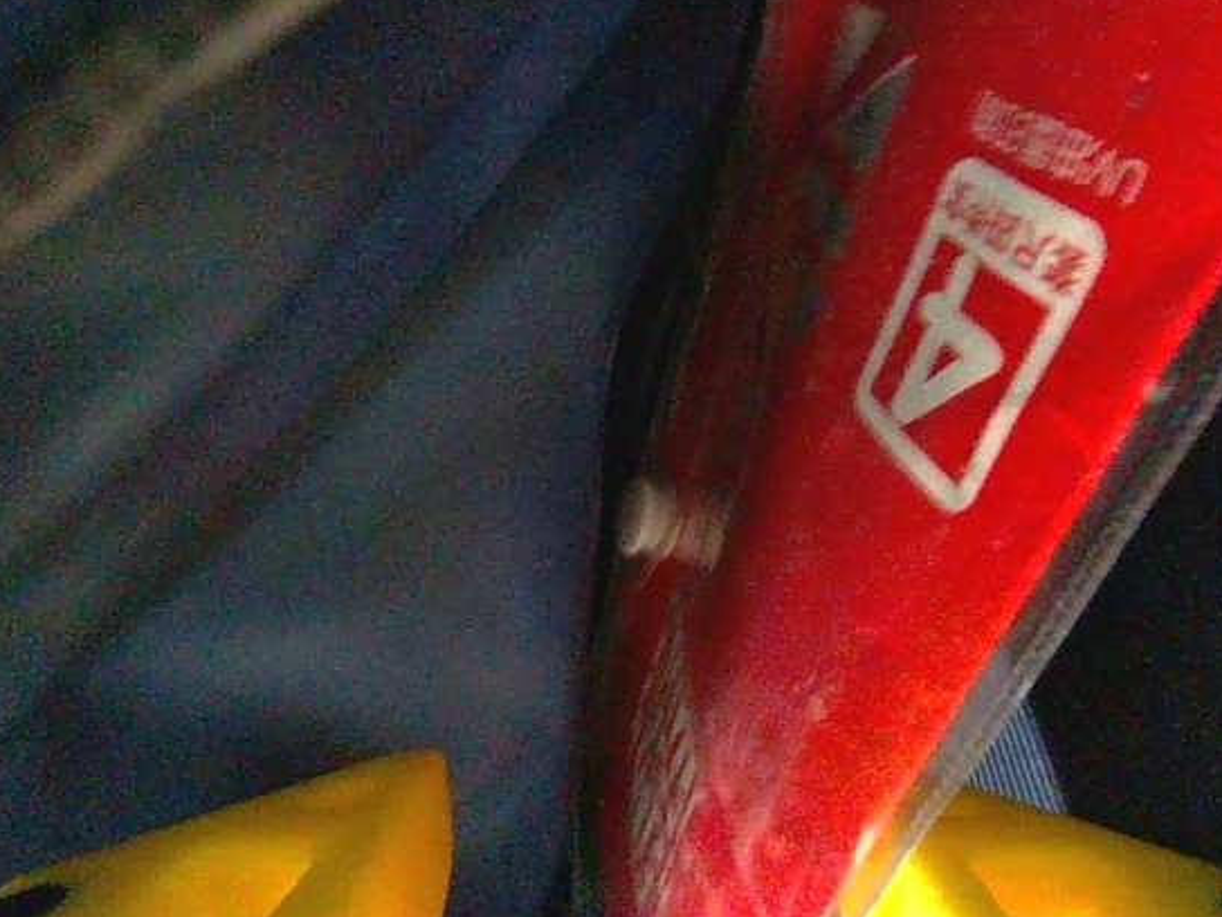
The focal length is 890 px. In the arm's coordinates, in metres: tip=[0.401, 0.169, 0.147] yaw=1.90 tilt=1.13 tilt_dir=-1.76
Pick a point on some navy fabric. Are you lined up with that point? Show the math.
Navy fabric: at (472, 284)
Where the gripper would land, going straight down: (652, 801)
Error right in the image ≈ -0.003 m
Error up in the image ≈ 0.054 m
Image right, in the arm's axes = (cos(yaw), sin(yaw)) = (cos(1.90), sin(1.90)) = (-0.323, 0.946)
Image up, in the arm's axes = (-sin(yaw), cos(yaw)) = (-0.946, -0.323)
Move = error right × image right + error up × image up = -0.003 × (-0.323, 0.946) + 0.054 × (-0.946, -0.323) = (-0.050, -0.020) m
Goal = tip + move = (0.401, 0.169) + (-0.050, -0.020) = (0.351, 0.149) m
Distance to move = √((-0.050)² + (-0.020)²) = 0.054 m
Lined up (within 0.02 m)? 0.054 ≥ 0.02, so no
